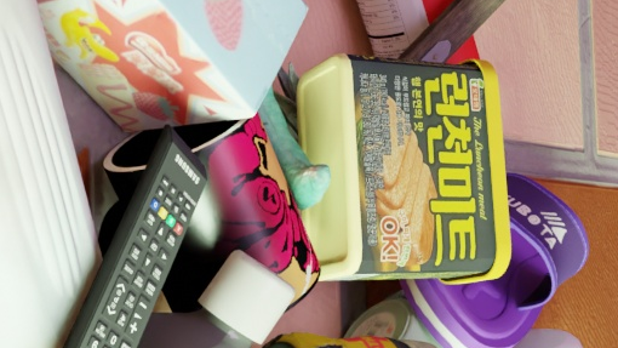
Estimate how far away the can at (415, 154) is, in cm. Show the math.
Opposite edges: (402, 61), (402, 279)
True span ≈ 12.7 cm
Span in pixels = 279 - 61 = 218 px
Focal length ≈ 1110 px
Distance from the camera = focal length · true span / span in pixels = 1110 · 12.7 / 218 = 64.7 cm
